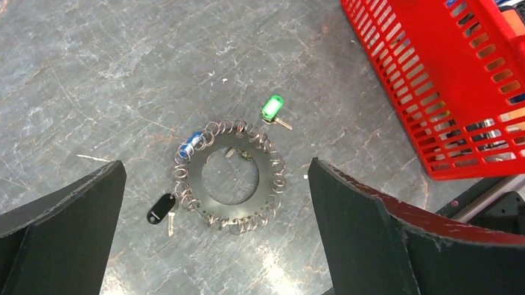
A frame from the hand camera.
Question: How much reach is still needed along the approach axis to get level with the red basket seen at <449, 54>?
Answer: 26.4 cm

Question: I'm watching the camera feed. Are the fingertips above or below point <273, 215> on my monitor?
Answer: above

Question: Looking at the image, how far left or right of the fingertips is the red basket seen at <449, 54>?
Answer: 30.7 cm to the right

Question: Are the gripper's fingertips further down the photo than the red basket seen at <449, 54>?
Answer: yes

